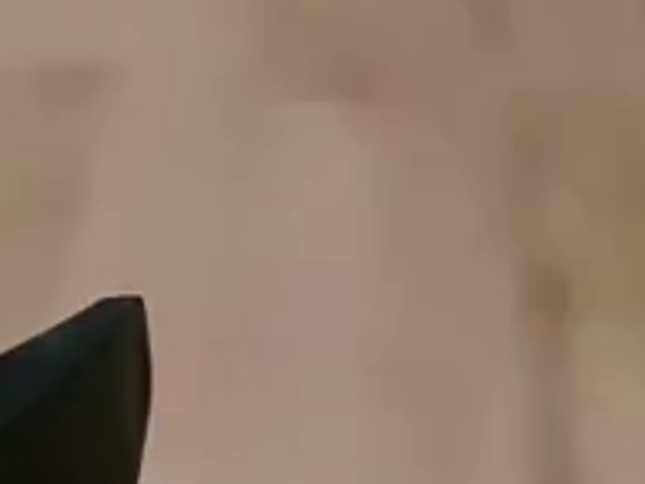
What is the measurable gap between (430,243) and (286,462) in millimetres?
78

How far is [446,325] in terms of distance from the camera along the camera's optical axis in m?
0.307

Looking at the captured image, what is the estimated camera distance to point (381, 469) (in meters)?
0.289

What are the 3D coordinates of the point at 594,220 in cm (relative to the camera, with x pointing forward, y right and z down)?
(31.7, 8.2, -0.7)

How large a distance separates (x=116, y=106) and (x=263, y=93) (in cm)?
5.1

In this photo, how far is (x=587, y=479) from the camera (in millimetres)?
280

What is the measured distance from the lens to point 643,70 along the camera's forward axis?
34.2 centimetres

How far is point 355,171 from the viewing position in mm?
337

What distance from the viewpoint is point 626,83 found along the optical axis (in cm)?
34.0

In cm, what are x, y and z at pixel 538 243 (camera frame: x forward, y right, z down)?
(31.5, 6.5, 0.0)

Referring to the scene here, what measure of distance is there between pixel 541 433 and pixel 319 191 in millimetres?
103

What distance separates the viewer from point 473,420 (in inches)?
11.49

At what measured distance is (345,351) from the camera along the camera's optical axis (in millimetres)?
307

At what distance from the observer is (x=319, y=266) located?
322 mm

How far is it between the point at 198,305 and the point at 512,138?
4.38 inches

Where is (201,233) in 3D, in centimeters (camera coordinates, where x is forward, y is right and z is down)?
(33.4, -3.7, -0.3)

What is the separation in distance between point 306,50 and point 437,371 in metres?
0.127
